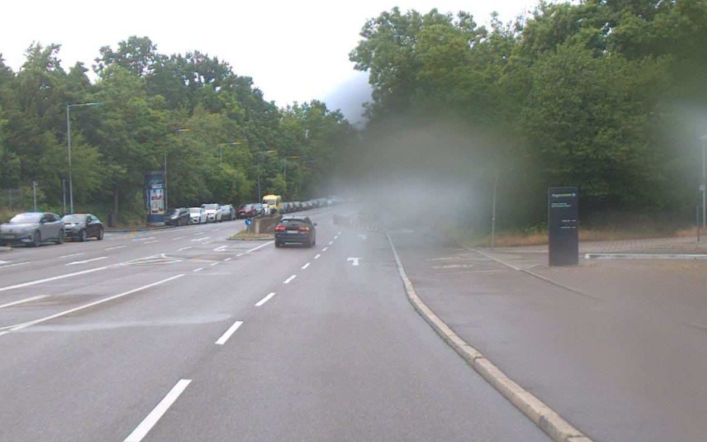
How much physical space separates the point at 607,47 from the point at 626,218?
7.98 meters

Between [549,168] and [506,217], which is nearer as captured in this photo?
[549,168]

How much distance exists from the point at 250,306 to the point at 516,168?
85.4ft

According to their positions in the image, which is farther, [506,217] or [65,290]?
[506,217]

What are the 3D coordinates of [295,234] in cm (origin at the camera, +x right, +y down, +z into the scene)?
(-272, 62, 4486)

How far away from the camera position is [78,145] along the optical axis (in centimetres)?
6740

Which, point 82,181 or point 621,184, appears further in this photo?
point 82,181

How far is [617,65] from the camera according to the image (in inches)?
1750

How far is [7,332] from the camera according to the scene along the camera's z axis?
13.7m

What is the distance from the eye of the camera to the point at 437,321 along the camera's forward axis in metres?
15.8

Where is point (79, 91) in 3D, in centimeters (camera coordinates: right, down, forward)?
(-2058, -924, 7146)

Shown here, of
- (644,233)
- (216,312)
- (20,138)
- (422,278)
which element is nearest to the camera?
(216,312)

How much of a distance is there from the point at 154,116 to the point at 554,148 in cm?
4141

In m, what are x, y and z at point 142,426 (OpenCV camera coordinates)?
(-1.66, 1.54, 7.48)

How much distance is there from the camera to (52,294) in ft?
66.9

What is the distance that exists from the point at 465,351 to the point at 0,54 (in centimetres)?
6648

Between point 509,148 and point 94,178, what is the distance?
33.5 metres

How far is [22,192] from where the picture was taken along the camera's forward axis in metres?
61.5

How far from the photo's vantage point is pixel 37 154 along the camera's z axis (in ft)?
211

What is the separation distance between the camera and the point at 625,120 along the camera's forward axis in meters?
42.2

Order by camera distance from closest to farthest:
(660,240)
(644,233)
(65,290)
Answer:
(65,290), (660,240), (644,233)

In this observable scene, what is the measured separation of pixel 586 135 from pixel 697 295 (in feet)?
83.8

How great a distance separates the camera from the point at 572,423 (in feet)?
24.4
